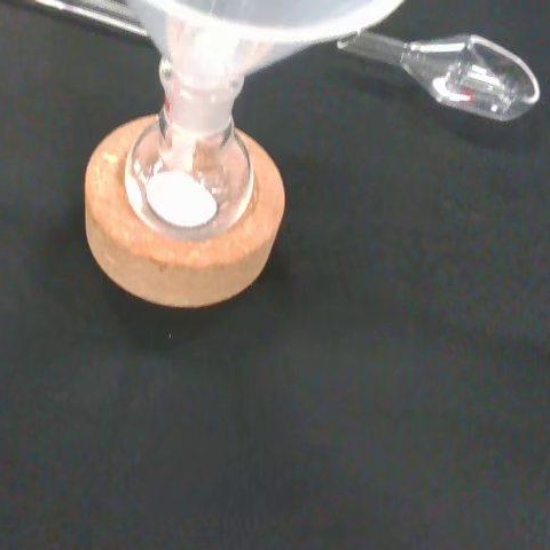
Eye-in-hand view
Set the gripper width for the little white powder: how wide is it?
Looks like 25 millimetres.
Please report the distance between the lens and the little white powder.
Its depth is about 262 millimetres.
